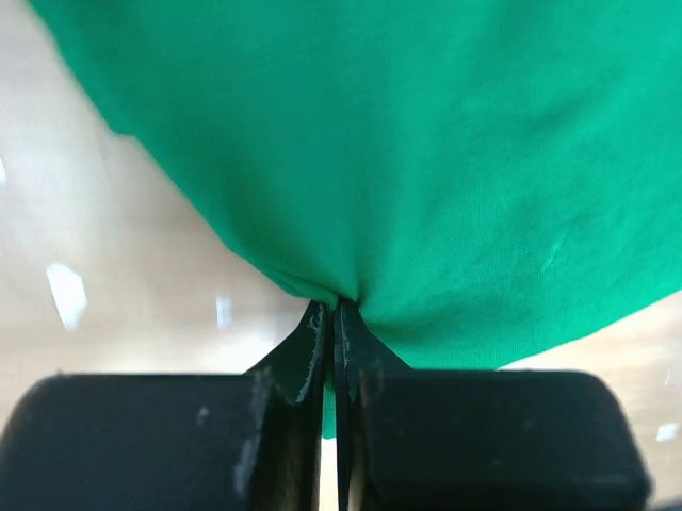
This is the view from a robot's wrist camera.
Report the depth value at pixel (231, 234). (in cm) Depth: 12.5cm.
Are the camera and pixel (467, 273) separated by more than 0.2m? nope
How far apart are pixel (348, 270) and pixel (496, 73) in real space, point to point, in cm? Approximately 7.4cm.
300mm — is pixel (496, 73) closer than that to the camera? yep
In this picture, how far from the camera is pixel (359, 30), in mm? It's 107mm away.
